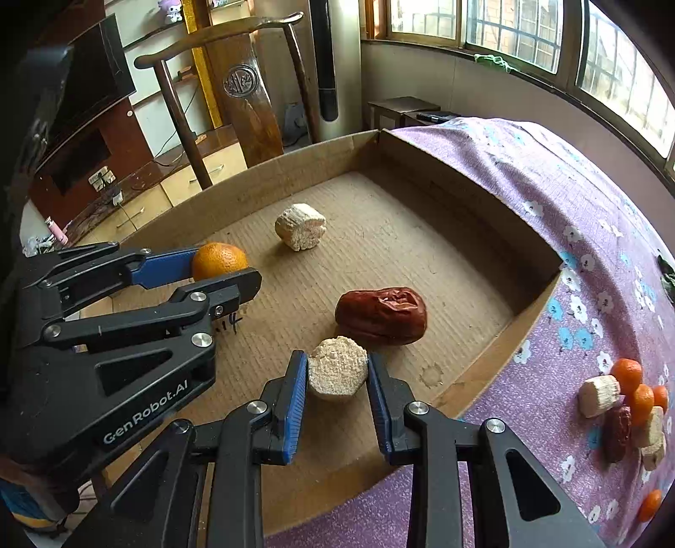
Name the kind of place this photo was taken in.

A room in a home

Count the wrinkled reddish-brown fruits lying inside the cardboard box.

There is one wrinkled reddish-brown fruit in the box.

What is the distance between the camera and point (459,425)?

Approx. 7.1 cm.

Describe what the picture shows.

Two black grippers work over a shallow cardboard box, one holding a small orange fruit and the other a pale beige chunk, with a reddish-brown date-like fruit and another beige chunk in the box and more such items on a purple floral tablecloth.

